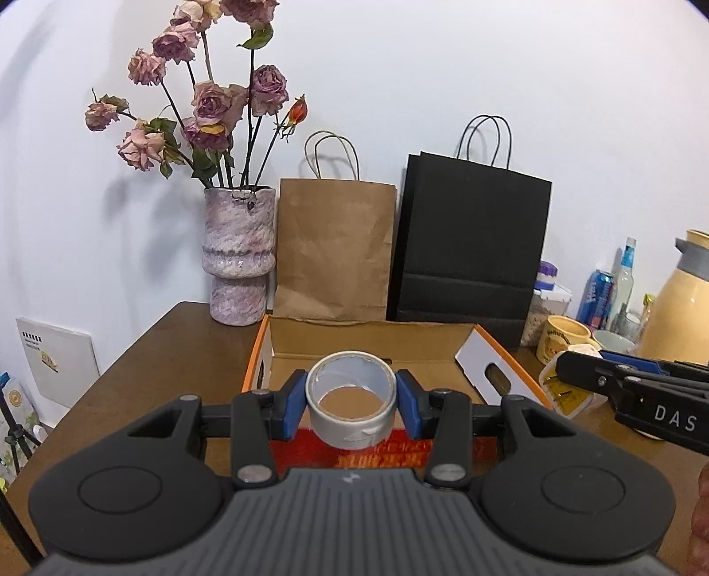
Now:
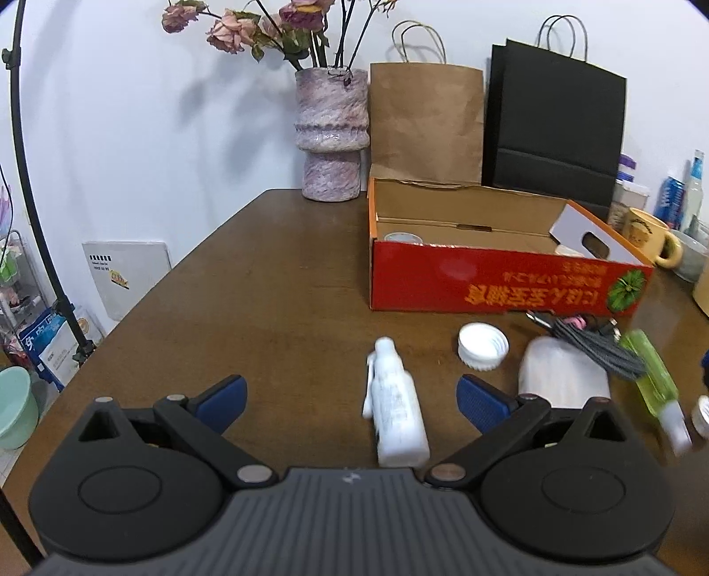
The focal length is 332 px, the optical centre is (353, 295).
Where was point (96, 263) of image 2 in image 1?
[28, 341]
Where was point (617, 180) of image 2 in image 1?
[535, 291]
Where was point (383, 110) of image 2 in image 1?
[290, 230]
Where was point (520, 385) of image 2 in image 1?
hidden
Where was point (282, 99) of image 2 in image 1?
[196, 208]
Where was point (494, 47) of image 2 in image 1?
[411, 156]
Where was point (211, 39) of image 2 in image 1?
[120, 154]
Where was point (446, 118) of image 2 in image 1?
[352, 240]
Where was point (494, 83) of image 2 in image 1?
[407, 197]
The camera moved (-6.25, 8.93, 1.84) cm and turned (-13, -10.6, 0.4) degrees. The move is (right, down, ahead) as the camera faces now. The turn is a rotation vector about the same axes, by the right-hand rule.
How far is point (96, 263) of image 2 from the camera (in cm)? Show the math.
In image 1: (28, 341)
Lens distortion: too large to triangulate
Estimated depth ≈ 88.2 cm
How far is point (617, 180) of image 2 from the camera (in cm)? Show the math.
In image 1: (535, 291)
Lens distortion: too large to triangulate
Estimated depth ≈ 44.4 cm
